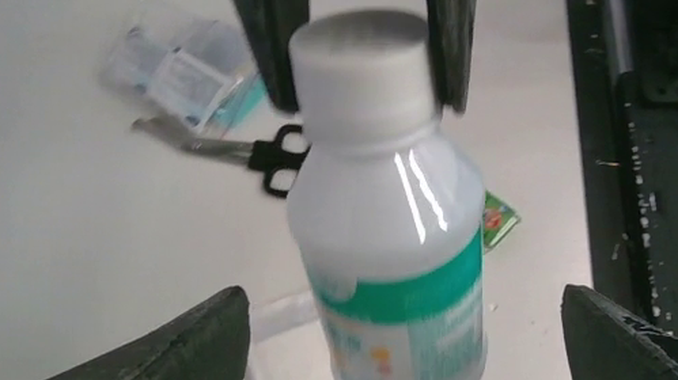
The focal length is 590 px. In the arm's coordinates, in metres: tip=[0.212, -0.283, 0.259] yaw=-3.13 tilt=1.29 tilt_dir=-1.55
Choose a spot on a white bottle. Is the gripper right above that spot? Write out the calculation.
White bottle: at (386, 197)
Where the gripper would land: (405, 300)
Offset right in the picture ≈ -0.003 m
Offset up in the picture ≈ 0.009 m
Picture right, in the arm's axes = (cos(yaw), sin(yaw)) = (cos(-3.13), sin(-3.13)) = (-1.000, -0.012)
Picture up, in the arm's axes = (-sin(yaw), cos(yaw)) = (0.012, -1.000)
Move = offset right × picture right + offset up × picture up = -0.003 × (-1.000, -0.012) + 0.009 × (0.012, -1.000) = (0.003, -0.009) m
Goal = tip + move = (0.212, -0.283) + (0.003, -0.009) = (0.215, -0.292) m
Length of the move = √(0.003² + (-0.009)²) = 0.009 m
Lined up (within 0.02 m)? 0.009 < 0.02, so yes
